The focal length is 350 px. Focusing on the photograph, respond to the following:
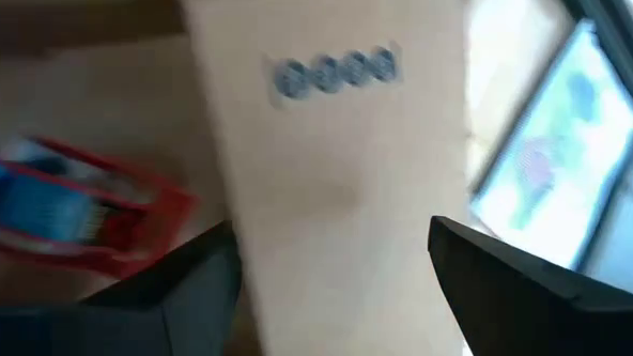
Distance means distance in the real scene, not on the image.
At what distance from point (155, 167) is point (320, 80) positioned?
0.179 m

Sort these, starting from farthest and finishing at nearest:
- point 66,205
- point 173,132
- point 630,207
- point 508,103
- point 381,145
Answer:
1. point 630,207
2. point 508,103
3. point 173,132
4. point 66,205
5. point 381,145

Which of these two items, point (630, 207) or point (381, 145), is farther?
point (630, 207)

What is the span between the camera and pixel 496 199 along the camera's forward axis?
0.380 metres

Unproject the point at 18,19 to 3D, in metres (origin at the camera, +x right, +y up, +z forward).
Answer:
(-0.174, 0.093, 0.196)

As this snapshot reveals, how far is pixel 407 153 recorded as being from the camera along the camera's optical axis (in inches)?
4.68

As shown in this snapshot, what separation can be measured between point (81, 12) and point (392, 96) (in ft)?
0.694

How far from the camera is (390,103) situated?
111mm

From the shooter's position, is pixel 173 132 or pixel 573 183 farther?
pixel 573 183

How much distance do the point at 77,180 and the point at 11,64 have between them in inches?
2.98

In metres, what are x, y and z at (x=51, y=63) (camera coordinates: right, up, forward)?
(-0.162, 0.070, 0.205)

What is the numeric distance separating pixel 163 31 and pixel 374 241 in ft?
0.680

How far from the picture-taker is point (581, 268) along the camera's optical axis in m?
0.463

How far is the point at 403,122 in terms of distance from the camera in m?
0.116

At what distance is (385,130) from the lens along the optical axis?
112 millimetres

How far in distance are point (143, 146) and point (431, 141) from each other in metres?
0.190

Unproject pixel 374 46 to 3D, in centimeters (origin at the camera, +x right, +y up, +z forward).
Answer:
(1.7, 3.9, 10.3)

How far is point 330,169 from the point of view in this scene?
0.103m

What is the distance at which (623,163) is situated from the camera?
1.590 ft

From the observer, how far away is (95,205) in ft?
0.701

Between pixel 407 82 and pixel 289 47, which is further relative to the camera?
pixel 407 82

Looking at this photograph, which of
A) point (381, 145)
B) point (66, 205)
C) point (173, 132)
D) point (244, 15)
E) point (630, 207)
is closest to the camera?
point (244, 15)

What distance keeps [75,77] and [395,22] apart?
20.5 cm
